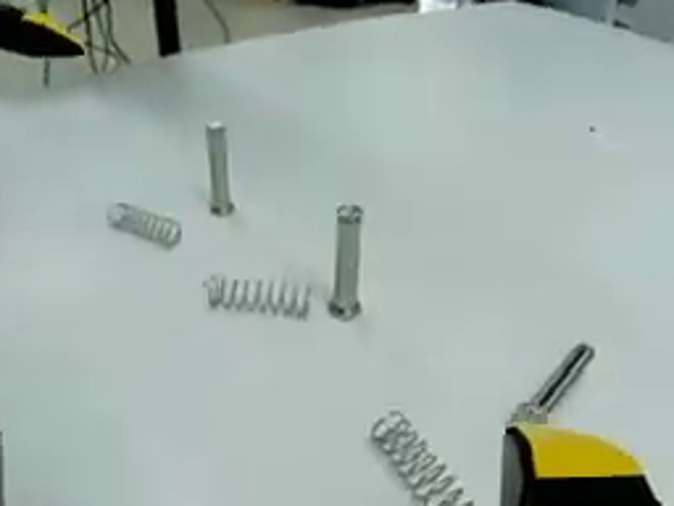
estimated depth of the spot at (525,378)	25.5 centimeters.
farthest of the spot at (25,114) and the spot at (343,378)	The spot at (25,114).
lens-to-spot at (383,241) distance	34.7 centimeters.
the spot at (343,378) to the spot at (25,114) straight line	46.6 centimeters.
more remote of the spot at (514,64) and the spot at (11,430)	The spot at (514,64).
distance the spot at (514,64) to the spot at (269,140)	43.4 centimeters.
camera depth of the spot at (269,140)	46.9 centimeters.
